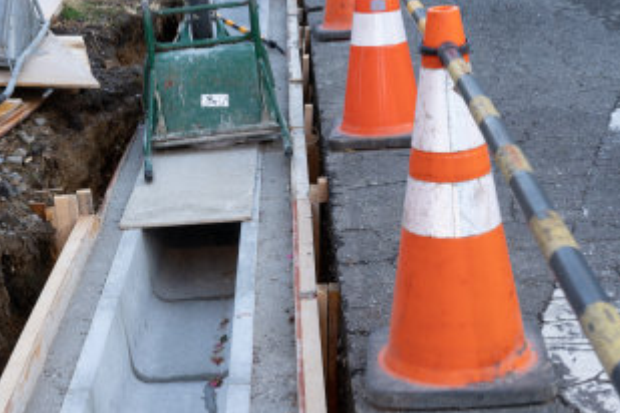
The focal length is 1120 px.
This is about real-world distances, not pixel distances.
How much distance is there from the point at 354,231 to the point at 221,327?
1385mm

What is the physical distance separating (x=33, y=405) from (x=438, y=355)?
1794 mm

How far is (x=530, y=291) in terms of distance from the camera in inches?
168

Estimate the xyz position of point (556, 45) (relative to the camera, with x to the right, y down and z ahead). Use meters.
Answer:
(1.61, -1.05, 7.51)

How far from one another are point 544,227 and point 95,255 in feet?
12.9

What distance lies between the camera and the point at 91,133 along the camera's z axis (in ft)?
23.6

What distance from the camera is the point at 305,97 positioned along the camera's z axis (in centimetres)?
761

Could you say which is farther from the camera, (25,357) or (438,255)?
(25,357)

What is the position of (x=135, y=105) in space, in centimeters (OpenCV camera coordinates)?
(-122, -71, 782)

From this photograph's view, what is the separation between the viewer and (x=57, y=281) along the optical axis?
5196 mm

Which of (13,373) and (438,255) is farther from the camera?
(13,373)

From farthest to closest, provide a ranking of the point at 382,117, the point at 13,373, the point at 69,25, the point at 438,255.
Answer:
the point at 69,25 > the point at 382,117 > the point at 13,373 > the point at 438,255

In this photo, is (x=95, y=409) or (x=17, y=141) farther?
(x=17, y=141)

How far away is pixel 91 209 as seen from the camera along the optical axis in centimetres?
610

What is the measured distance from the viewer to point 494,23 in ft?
26.7

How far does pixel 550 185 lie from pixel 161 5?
5622 mm

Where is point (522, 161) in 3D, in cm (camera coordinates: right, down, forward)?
(48, -10, 258)

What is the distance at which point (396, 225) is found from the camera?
4947 millimetres

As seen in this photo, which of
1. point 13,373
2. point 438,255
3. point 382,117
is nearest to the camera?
point 438,255

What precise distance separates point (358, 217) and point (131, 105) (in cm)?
315

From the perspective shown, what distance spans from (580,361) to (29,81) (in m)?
4.04

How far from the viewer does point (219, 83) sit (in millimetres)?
6739

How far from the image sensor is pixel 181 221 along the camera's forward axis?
233 inches
